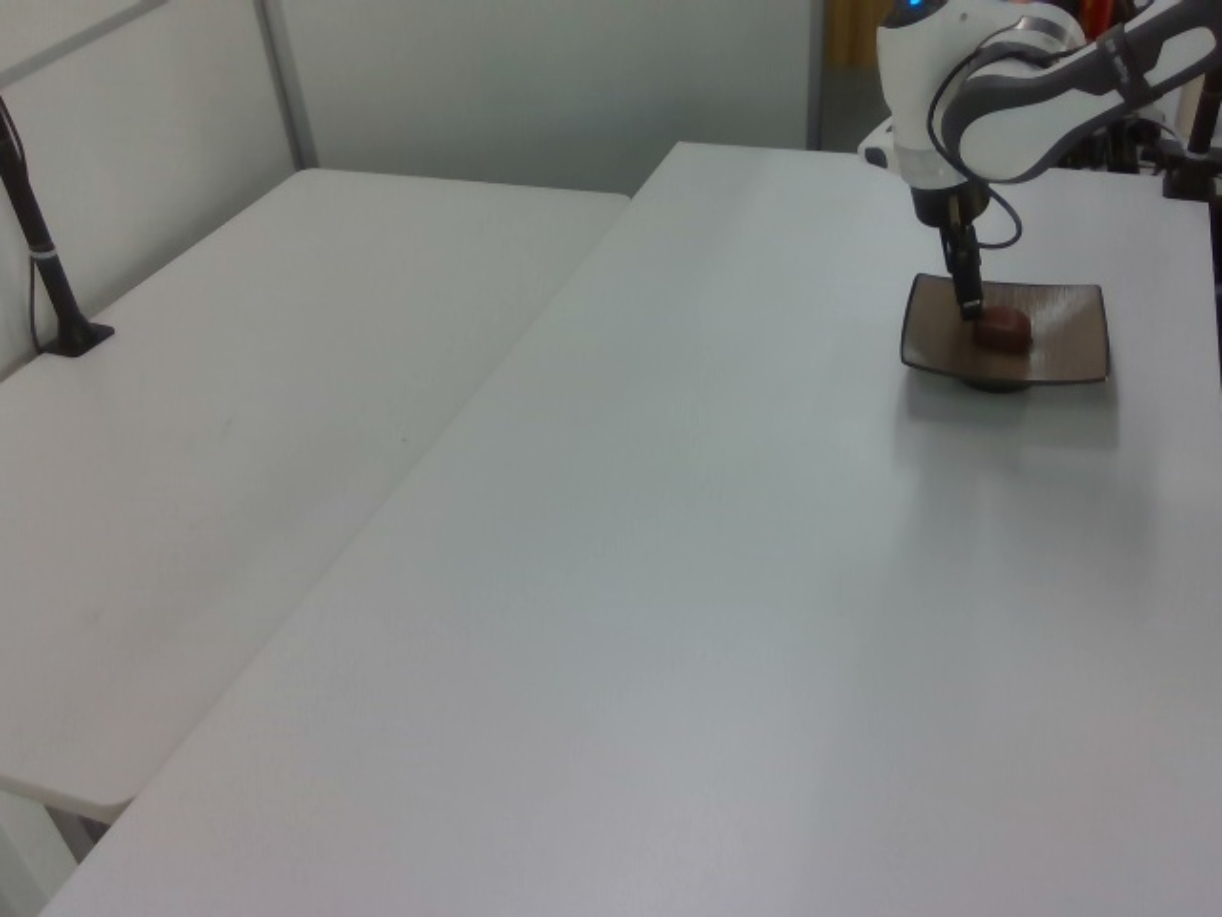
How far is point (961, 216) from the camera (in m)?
1.177
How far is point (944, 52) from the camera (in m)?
1.046
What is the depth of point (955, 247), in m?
1.204
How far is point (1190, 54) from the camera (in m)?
0.895
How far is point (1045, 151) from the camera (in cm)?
98.3
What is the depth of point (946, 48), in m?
1.045
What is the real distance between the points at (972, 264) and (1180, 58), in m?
0.312
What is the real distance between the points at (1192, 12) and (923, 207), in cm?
34.3
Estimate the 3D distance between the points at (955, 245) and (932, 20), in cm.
25.1
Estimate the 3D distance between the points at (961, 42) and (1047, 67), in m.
0.088
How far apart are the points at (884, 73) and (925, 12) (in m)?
0.068
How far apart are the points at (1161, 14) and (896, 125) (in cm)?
28.0
